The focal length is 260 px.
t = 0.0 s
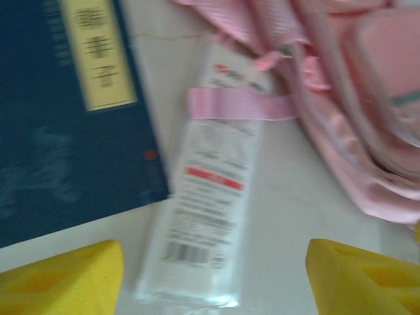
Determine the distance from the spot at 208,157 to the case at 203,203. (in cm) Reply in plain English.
That's roughly 3.9 centimeters.
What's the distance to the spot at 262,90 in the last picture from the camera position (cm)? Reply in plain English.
About 25.0 centimeters from the camera.
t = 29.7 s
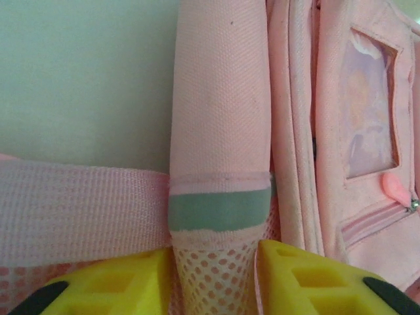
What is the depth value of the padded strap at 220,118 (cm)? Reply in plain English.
It's roughly 7.5 centimeters from the lens.
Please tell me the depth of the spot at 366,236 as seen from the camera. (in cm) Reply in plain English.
I'd estimate 13.4 centimeters.
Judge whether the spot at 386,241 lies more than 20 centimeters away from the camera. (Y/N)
N
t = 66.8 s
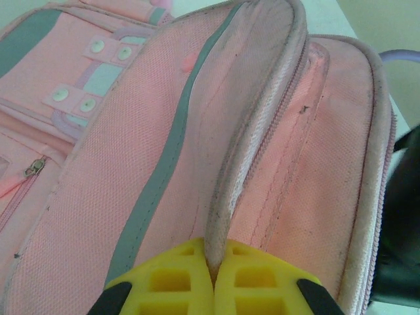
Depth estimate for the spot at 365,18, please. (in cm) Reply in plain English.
It's about 55.8 centimeters away.
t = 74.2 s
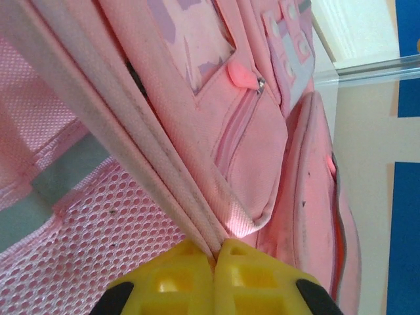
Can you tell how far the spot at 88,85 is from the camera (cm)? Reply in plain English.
About 6.0 centimeters.
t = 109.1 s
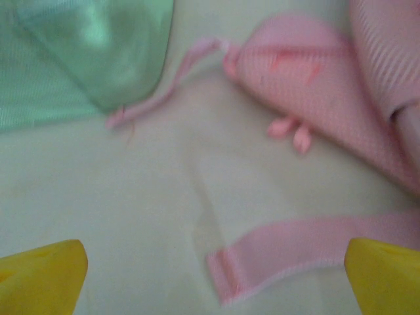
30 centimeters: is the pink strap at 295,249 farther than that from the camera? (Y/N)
N
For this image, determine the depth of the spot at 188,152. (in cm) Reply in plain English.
Roughly 18.4 centimeters.
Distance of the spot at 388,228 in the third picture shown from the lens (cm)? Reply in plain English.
Depth: 11.7 centimeters.
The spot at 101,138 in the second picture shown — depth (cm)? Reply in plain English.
Close to 9.8 centimeters.
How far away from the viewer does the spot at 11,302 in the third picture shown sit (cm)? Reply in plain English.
Looks like 12.4 centimeters.
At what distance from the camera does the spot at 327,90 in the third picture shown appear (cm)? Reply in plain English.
It's about 12.4 centimeters away.
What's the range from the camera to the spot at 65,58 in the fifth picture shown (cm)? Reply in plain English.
The camera is 16.9 centimeters from the spot at 65,58 in the fifth picture shown.
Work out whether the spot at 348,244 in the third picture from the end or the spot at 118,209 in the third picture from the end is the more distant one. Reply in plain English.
The spot at 118,209 in the third picture from the end, by depth.
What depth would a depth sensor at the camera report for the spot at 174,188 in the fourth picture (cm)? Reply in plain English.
The spot at 174,188 in the fourth picture sits about 7.4 centimeters away.
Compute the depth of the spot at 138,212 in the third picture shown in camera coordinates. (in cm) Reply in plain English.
Somewhere near 13.9 centimeters.
